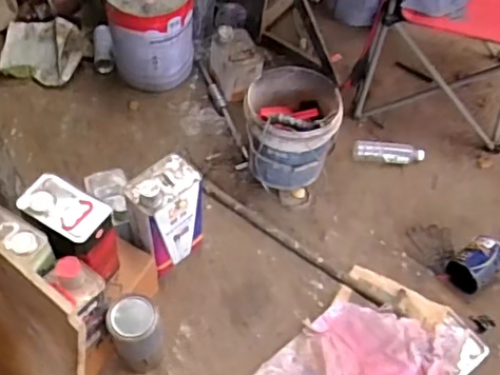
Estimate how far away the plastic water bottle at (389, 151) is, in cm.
171.4
